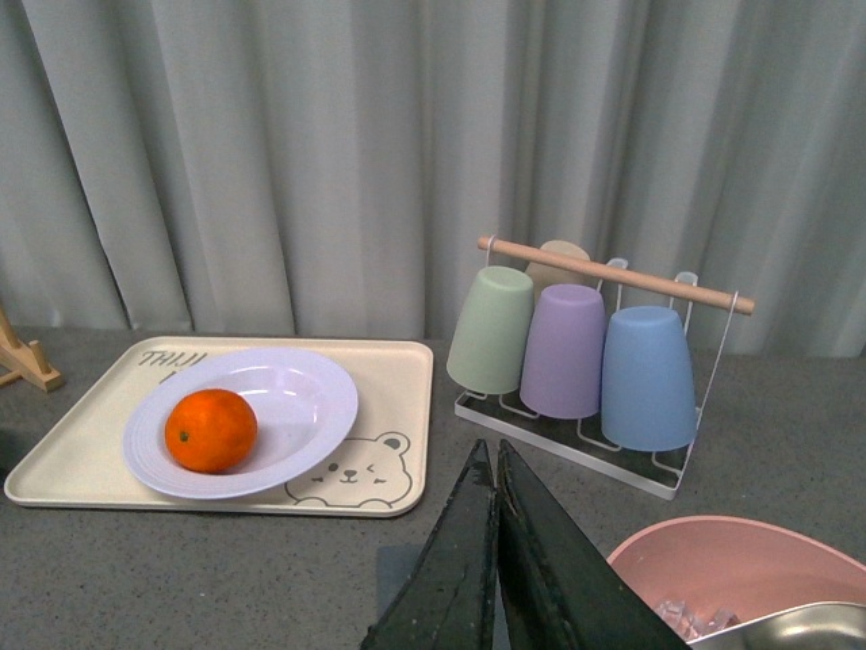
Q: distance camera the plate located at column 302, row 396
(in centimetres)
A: From where the picture was taken, the plate located at column 302, row 396 is about 59.9 cm away.
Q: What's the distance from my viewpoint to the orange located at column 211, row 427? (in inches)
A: The distance between the lens and the orange located at column 211, row 427 is 18.1 in.
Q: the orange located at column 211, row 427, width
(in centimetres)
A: A gripper closing on the orange located at column 211, row 427 needs an opening of about 7.6 cm.
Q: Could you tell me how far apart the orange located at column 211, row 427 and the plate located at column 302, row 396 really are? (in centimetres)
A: distance from the orange located at column 211, row 427 to the plate located at column 302, row 396 is roughly 14.7 cm
